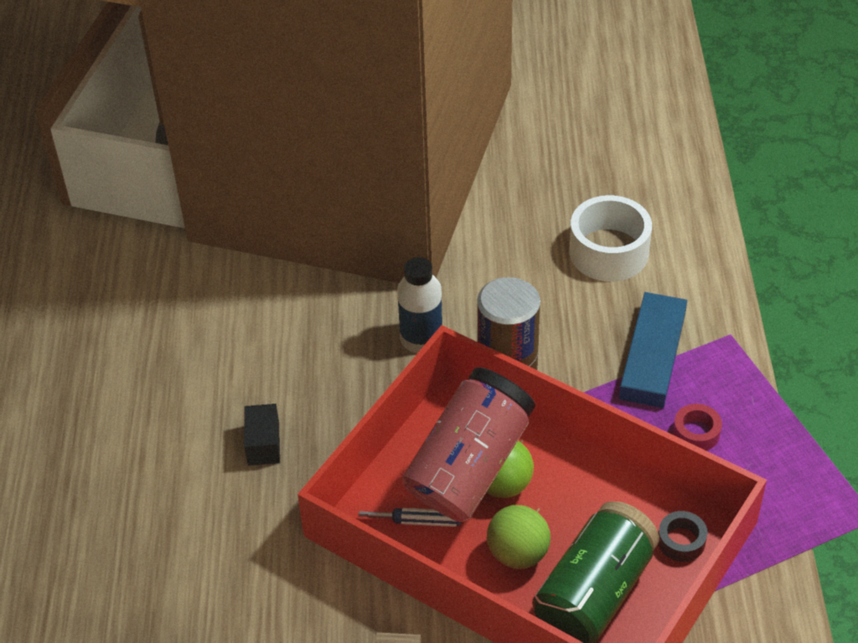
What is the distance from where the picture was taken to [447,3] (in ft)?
5.424

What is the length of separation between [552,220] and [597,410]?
34.9 centimetres

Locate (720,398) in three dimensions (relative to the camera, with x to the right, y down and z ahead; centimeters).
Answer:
(31.5, 8.3, 174.0)

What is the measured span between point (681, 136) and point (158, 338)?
0.699 metres

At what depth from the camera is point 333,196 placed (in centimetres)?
178.8

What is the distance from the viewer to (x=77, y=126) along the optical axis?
75.11 inches

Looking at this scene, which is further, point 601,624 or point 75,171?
point 75,171

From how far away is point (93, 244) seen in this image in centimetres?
191.9

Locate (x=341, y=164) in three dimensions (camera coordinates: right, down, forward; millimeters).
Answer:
(-95, -170, 1746)

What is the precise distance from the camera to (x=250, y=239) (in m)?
1.884

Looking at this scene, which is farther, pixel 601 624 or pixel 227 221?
pixel 227 221

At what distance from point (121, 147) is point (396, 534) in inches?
22.34

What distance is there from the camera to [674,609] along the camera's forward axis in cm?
156.6

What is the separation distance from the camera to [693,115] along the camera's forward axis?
2.043 m

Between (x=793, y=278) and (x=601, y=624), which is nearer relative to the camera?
(x=601, y=624)

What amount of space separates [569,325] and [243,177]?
403 mm

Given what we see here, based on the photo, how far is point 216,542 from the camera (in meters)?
1.636
